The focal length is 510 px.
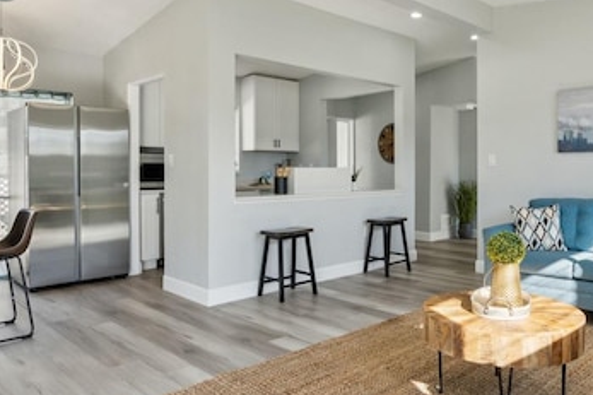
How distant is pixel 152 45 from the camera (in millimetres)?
5274

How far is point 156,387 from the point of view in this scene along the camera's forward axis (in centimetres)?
288

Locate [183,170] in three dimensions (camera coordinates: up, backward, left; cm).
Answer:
(26, -478, 100)

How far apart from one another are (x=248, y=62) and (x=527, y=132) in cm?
350

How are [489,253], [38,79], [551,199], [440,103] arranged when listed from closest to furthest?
[489,253], [551,199], [38,79], [440,103]

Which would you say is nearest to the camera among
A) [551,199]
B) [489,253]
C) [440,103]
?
[489,253]

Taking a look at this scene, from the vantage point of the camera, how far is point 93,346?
357 centimetres

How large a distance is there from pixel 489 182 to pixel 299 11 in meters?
2.58

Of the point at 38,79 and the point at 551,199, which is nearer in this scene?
the point at 551,199

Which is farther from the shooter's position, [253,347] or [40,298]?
[40,298]

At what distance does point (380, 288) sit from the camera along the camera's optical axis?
4877 mm

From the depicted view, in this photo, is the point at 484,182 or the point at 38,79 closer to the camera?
the point at 484,182

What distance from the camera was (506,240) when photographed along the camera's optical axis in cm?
240

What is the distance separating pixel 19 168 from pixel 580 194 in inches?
213

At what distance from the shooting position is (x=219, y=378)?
2.93 m

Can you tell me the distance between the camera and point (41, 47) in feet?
19.9

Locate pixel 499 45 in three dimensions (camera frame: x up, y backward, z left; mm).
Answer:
(1560, -4959, -2090)

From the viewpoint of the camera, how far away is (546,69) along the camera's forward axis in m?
4.66

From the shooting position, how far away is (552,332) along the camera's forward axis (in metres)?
2.11

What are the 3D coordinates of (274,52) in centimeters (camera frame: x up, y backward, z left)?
(136, -477, 19)

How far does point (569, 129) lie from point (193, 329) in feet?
12.1

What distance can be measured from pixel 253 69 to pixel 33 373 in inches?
198

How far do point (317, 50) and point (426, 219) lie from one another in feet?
12.7
